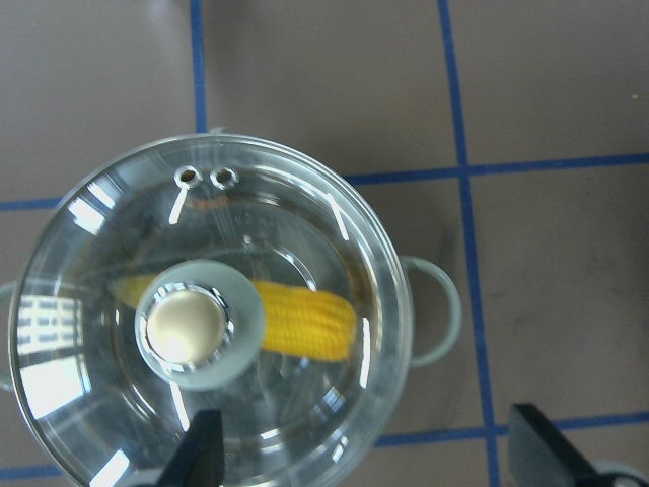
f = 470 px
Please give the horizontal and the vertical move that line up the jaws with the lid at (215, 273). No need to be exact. Left: 0.07 m, up: 0.04 m.
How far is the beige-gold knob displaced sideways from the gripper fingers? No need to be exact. Left: 0.08 m.
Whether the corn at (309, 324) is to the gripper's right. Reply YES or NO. NO.
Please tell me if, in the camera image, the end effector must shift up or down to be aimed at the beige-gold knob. Up.
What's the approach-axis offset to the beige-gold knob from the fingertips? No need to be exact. About 0.06 m.
